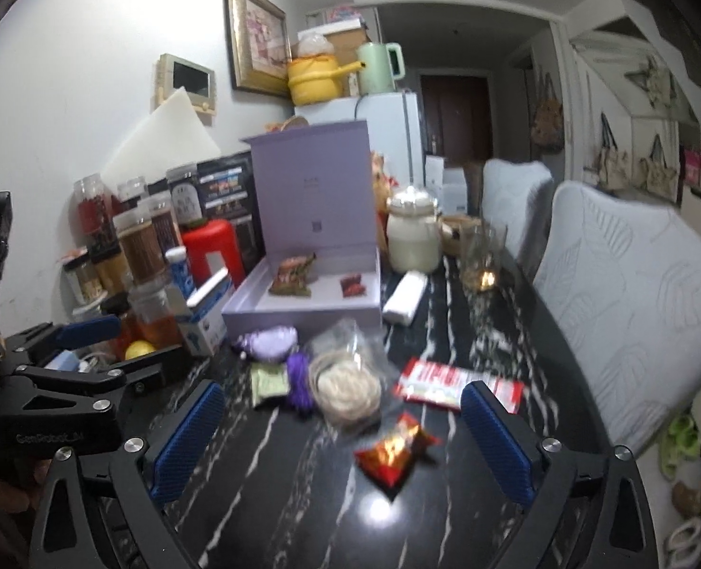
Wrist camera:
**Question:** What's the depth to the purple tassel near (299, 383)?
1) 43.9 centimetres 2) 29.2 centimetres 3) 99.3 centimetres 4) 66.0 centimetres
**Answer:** 2

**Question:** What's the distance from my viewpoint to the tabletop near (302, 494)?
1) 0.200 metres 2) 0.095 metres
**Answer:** 1

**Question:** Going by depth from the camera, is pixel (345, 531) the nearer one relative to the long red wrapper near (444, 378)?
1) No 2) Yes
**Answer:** 2

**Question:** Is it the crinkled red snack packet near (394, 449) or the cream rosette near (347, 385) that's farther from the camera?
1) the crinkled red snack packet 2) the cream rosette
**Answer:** 2

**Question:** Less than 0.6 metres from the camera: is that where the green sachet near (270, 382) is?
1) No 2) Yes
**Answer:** 2

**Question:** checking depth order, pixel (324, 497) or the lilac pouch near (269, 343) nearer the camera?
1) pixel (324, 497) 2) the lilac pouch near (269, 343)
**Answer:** 1

